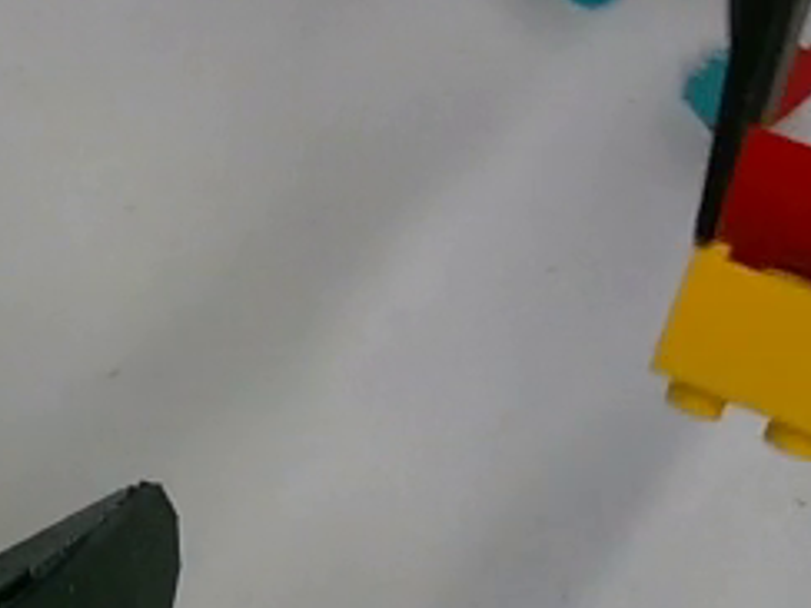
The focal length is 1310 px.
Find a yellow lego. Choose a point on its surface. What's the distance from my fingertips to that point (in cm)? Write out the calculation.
Where the fingertips would meet: pixel (492, 518), depth ≈ 14.9 cm
Yellow lego: pixel (759, 340), depth ≈ 18.6 cm
Forward = object depth - fingertip depth = 18.6 - 14.9 = 3.7 cm
Right of the fingertips ≈ 3.7 cm
Down from the fingertips ≈ -2.1 cm
Total distance = √(forward² + right² + down²) = √(3.7² + 3.7² + (-2.1)²) = 5.6 cm
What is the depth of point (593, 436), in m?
0.517
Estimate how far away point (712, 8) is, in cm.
64.8
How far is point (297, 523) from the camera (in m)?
0.446
